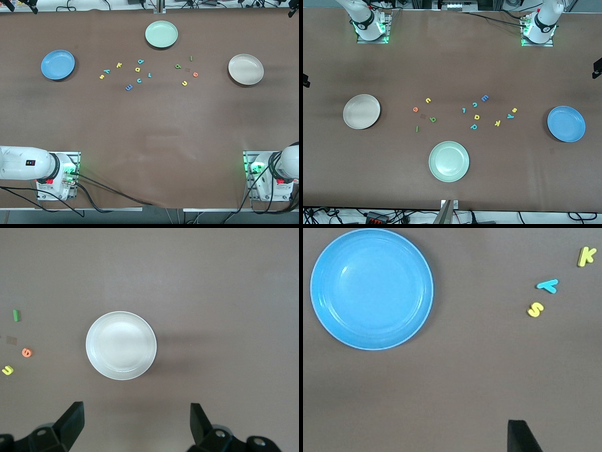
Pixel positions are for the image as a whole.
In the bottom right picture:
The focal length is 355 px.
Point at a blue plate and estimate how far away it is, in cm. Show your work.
Pixel: (372, 289)
Opposite edges: (310, 289), (433, 289)
Apparent size = 433 - 310 = 123 px
Actual size ≈ 19.8 cm
Distance from the camera = focal length × actual size / apparent size = 355 × 19.8 / 123 = 57.1 cm
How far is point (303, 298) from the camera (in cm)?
59.2
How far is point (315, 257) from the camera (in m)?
0.58
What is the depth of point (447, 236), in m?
0.58
